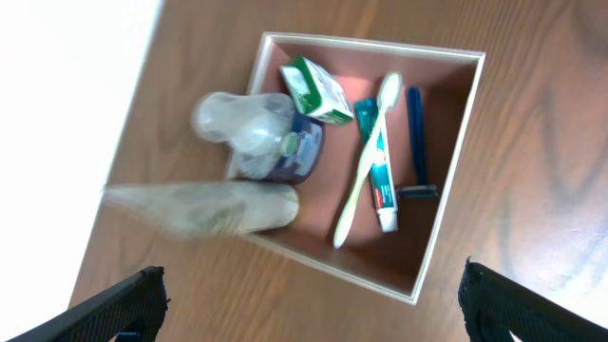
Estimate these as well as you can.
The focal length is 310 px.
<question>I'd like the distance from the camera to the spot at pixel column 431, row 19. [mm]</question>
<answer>327</answer>
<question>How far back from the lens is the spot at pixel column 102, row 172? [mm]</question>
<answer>479</answer>
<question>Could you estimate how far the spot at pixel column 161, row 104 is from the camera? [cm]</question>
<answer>46.3</answer>
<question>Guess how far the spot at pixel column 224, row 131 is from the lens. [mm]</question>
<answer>227</answer>
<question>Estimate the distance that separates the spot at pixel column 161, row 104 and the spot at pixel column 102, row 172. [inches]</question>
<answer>5.7</answer>
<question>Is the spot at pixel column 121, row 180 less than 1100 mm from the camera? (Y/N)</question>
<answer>Y</answer>
